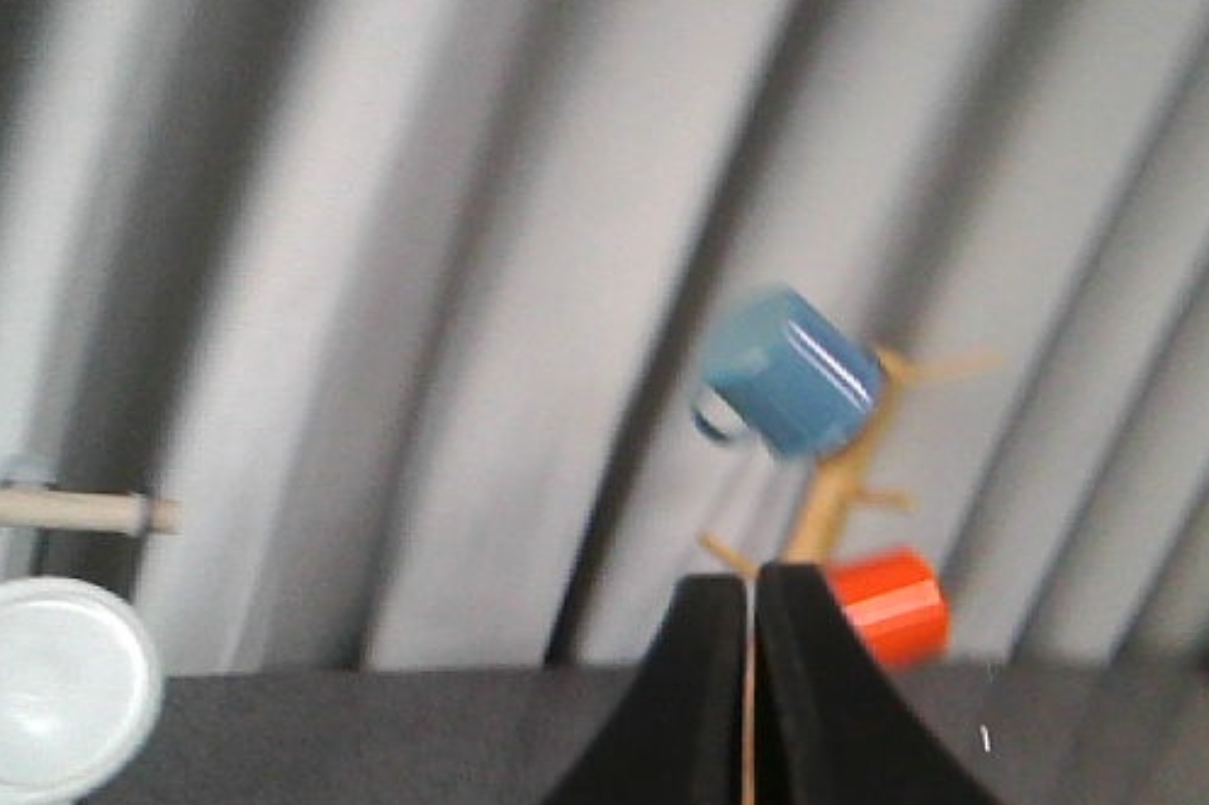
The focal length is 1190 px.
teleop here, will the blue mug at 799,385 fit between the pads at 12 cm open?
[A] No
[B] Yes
[B] Yes
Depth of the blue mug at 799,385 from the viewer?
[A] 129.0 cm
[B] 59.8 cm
[B] 59.8 cm
